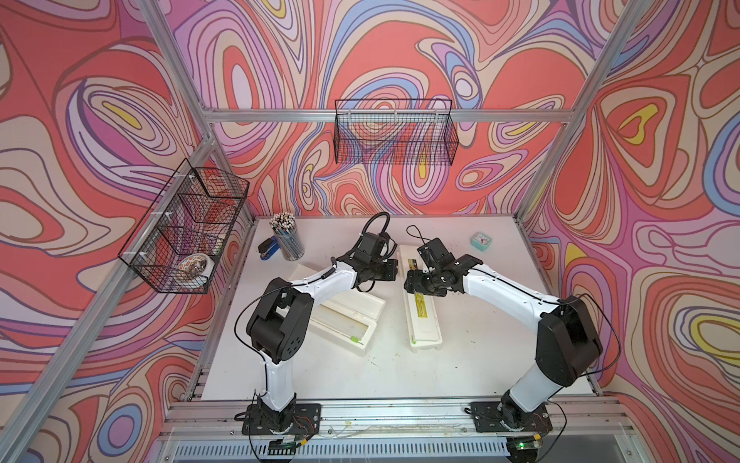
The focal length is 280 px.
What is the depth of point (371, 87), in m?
0.88
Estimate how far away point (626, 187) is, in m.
0.74
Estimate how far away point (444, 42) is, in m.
0.79
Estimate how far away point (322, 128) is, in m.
0.97
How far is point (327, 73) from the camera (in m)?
0.84
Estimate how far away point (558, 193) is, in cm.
103.1
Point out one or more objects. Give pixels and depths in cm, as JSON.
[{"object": "aluminium front rail", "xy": [399, 433], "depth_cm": 73.6}, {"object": "cup of pencils", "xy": [284, 224], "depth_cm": 95.3}, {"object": "tape roll in basket", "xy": [195, 264], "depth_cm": 74.3}]
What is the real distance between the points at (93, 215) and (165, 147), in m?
0.29
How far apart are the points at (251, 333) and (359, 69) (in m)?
0.77
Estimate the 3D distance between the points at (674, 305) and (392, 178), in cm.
86.9
